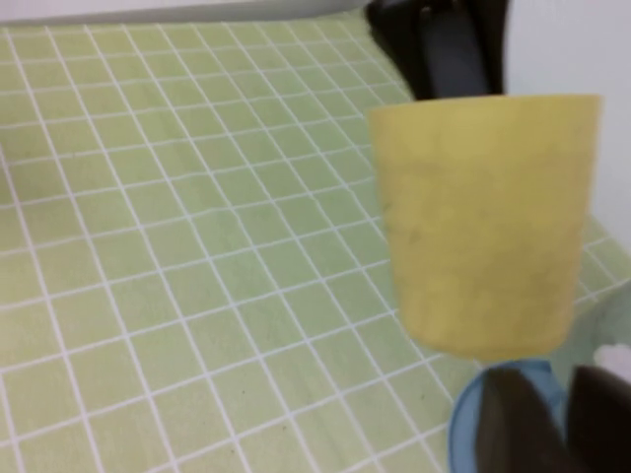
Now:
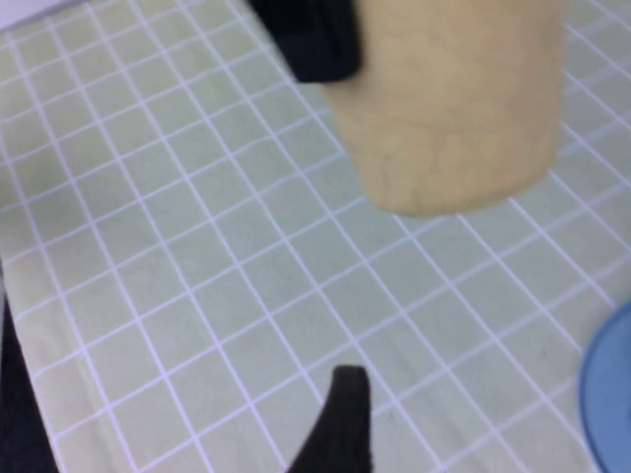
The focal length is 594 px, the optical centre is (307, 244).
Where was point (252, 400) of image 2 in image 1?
[151, 392]
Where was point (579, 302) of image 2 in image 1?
[454, 361]
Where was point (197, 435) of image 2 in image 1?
[87, 414]
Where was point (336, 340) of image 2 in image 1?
[243, 353]
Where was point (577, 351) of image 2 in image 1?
[449, 401]
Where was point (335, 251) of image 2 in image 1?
[254, 278]
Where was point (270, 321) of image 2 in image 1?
[183, 325]
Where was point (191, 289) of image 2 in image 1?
[108, 281]
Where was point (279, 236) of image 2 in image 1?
[203, 255]
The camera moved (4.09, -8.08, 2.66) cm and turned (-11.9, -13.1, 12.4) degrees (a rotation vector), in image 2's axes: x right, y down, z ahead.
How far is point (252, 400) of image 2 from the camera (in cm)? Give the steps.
In image 1: (151, 392)
Lens distortion: small
With the camera's turn undone = (151, 392) rotated by (11.9, 13.1, -12.4) degrees = (312, 278)
Disparity in y = 278 - 400 = -122 px
Pixels from centre = 278 - 244 = 34 px
Depth = (focal length × move down - pixels from centre × move ahead) / disparity = (594 × (-8.08) - 34 × 2.66) / (-122) = (-4799.52 - 90.44) / (-122) = -4889.96 / (-122) = 40.1 cm
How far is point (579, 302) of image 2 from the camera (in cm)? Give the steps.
In image 1: (454, 361)
Lens distortion: small
With the camera's turn undone = (454, 361) rotated by (11.9, 13.1, -12.4) degrees = (616, 189)
Disparity in y = 189 - 302 = -113 px
Pixels from centre = 189 - 244 = -55 px
Depth = (focal length × move down - pixels from centre × move ahead) / disparity = (594 × (-8.08) - (-55) × 2.66) / (-113) = (-4799.52 - (-146.3)) / (-113) = -4653.22 / (-113) = 41.2 cm
